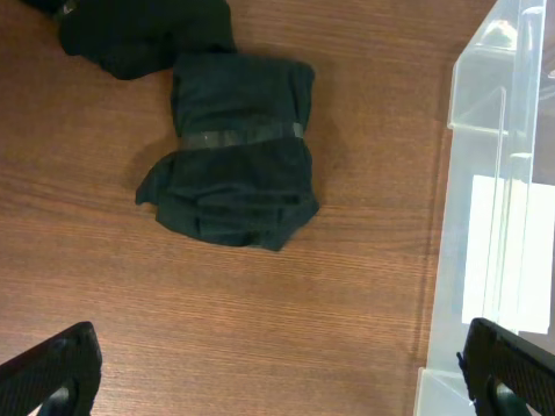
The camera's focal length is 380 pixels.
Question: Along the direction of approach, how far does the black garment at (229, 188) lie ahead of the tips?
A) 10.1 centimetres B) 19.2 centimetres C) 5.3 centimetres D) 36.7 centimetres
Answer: B) 19.2 centimetres

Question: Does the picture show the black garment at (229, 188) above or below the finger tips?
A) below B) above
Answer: B) above

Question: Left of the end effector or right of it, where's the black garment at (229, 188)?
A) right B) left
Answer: B) left

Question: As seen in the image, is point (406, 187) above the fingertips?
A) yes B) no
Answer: A) yes

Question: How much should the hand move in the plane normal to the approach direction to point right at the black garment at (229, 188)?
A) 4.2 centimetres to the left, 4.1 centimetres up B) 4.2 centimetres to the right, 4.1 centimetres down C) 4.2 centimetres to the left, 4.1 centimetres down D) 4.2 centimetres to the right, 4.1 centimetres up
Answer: C) 4.2 centimetres to the left, 4.1 centimetres down

